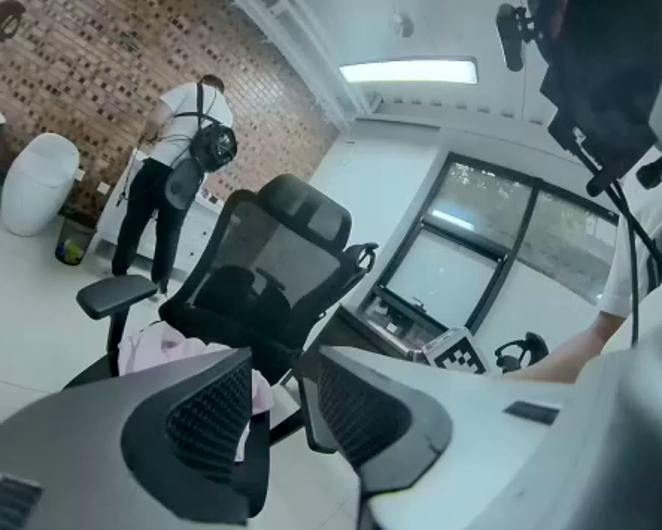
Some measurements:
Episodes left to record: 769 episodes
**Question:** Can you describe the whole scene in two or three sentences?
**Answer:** Two dark, textured gripper jaws reach in from the bottom of a tilted view of a bright room. Beyond them is a black mesh office chair with pale pink fabric on its seat, and a person with a black backpack stands facing a white cabinet by a brick wall. On the right are a dark-framed window, a black-and-white patterned marker and part of another person.

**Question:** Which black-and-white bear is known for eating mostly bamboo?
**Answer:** The giant panda is known for eating mostly bamboo.

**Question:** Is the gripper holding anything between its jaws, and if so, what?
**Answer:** No, nothing appears to be held between the gripper's jaws.

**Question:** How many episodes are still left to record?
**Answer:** There are 769 episodes left to record.

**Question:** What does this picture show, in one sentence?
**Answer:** It shows a tilted wide-angle view from a gripper of a bright room with an office chair, a brick wall, a window and people wearing equipment.

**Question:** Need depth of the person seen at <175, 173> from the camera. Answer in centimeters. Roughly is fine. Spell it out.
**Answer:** Ninety-one centimetres.

